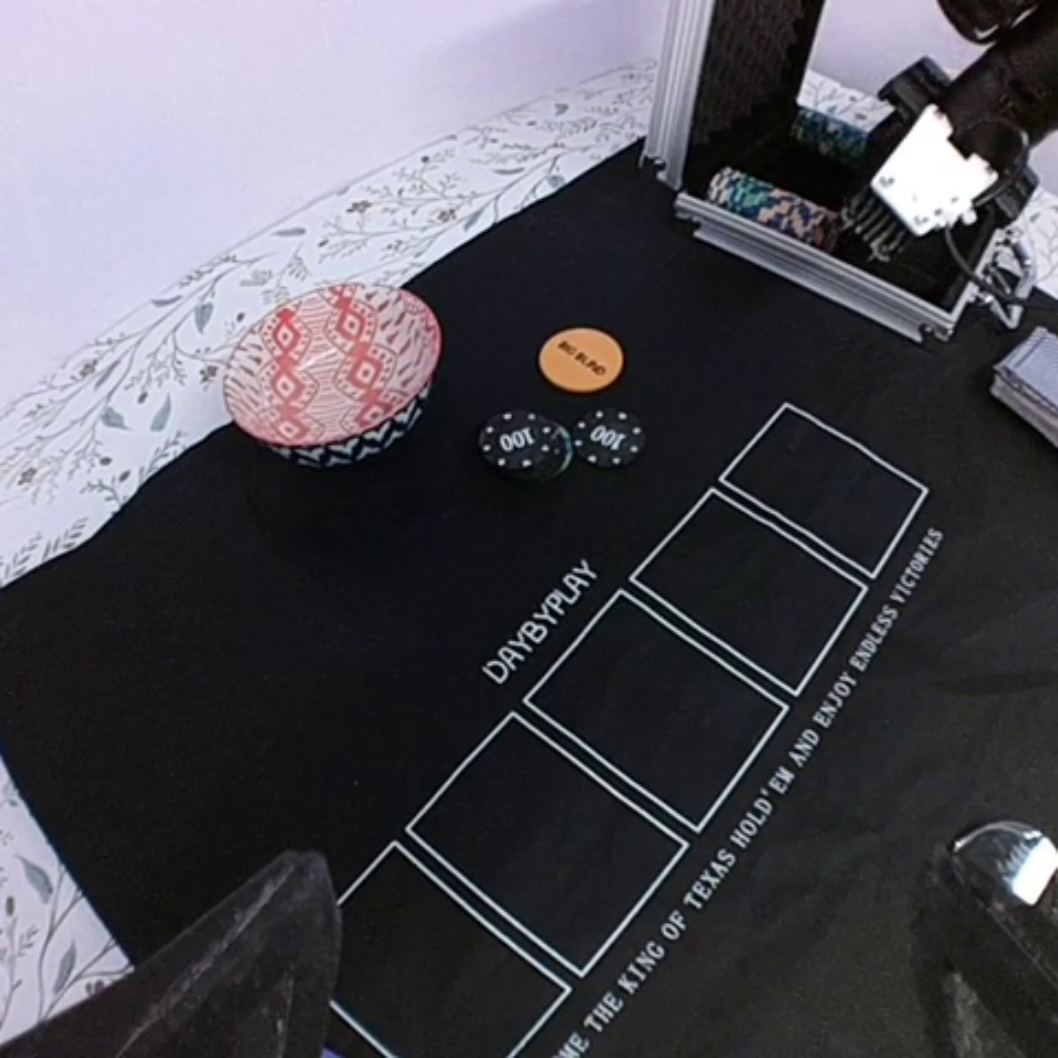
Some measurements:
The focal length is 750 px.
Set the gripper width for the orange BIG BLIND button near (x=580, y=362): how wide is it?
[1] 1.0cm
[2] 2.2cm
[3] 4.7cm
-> [3]
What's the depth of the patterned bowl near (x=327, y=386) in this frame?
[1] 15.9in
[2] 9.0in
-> [1]
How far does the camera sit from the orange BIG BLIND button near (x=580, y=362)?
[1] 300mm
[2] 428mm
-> [2]
